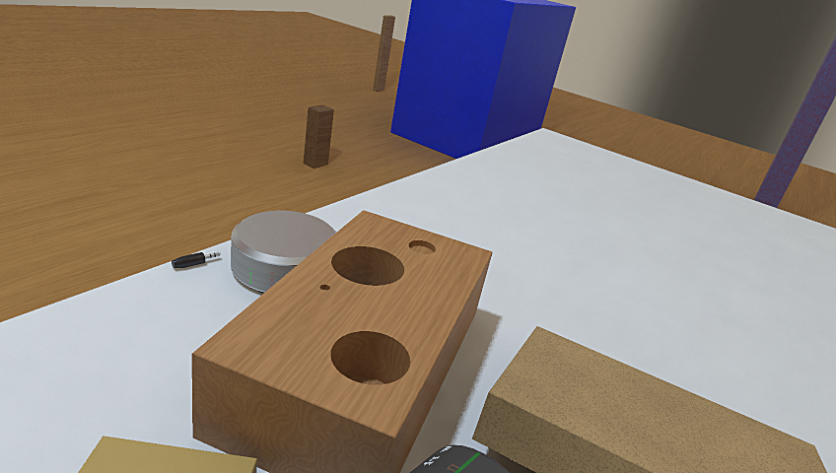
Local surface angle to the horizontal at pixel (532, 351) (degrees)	12
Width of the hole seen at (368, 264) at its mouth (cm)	5
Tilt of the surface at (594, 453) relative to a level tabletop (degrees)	78
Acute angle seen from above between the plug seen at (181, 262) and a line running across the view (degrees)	42
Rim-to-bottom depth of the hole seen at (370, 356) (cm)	3
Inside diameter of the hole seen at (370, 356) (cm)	4
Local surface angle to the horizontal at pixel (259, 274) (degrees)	90
